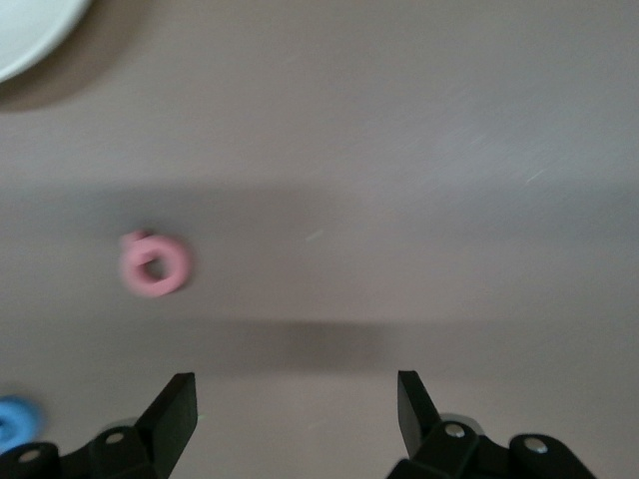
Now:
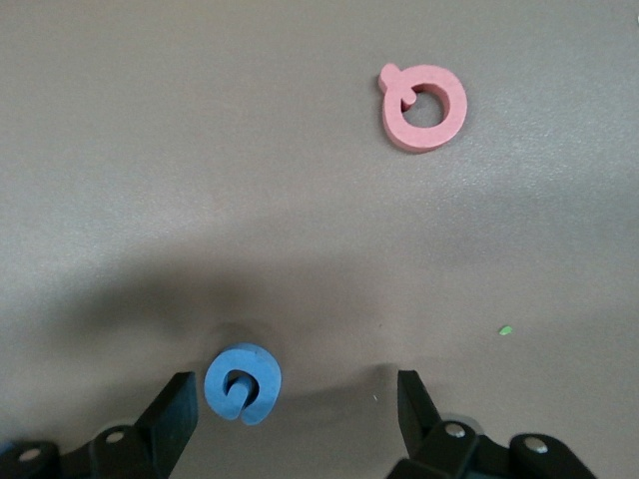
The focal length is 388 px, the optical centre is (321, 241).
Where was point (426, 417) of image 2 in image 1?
on the gripper
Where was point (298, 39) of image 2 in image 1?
[78, 189]
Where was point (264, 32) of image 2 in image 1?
[53, 177]
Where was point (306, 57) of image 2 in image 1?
[82, 204]
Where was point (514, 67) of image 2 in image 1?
[230, 246]
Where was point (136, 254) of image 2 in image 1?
out of view
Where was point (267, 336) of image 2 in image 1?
[32, 394]
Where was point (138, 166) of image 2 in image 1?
out of view
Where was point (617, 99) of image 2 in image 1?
[294, 284]
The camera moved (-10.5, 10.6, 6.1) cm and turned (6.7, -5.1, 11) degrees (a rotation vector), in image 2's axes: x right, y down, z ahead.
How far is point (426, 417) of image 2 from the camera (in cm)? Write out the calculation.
In image 1: it moves with the camera, so can't triangulate
Depth ≈ 11.5 cm
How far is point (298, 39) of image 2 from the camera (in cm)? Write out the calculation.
In image 1: (78, 189)
Lens distortion: small
With the camera's turn undone = (78, 189) rotated by (-6.7, 5.1, -11) degrees = (123, 277)
Parallax in y = 277 − 39 = 238 px
Pixels from centre = 277 − 241 = 36 px
Depth = (focal length × move down − pixels from centre × move ahead) / parallax = (388 × 10.6 − 36 × 6.1) / 238 = (4112.8 − 219.6) / 238 = 3893.2 / 238 = 16.4 cm
